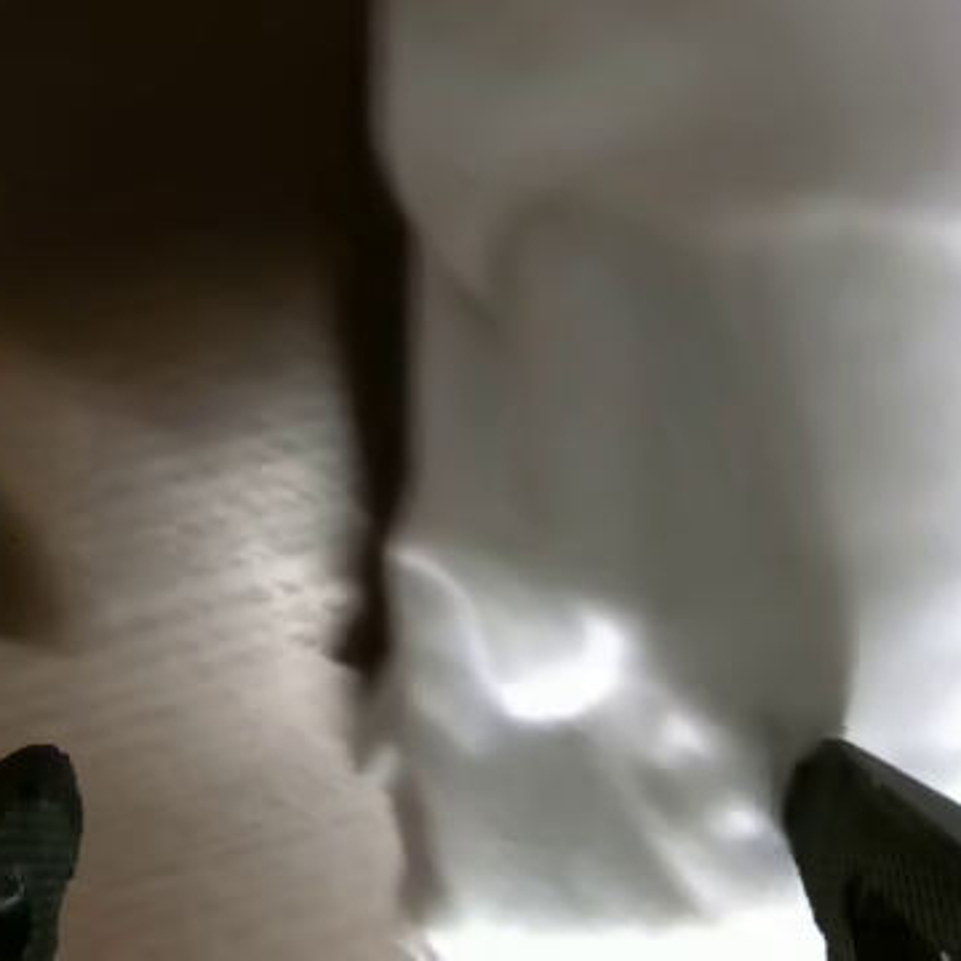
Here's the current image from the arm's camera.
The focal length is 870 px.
The white cloth seen at column 783, row 457 lies to the gripper's right.
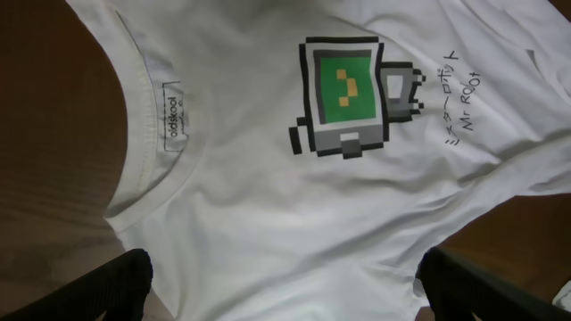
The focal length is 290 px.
The small collar label seen at column 174, row 112 lies to the gripper's left.
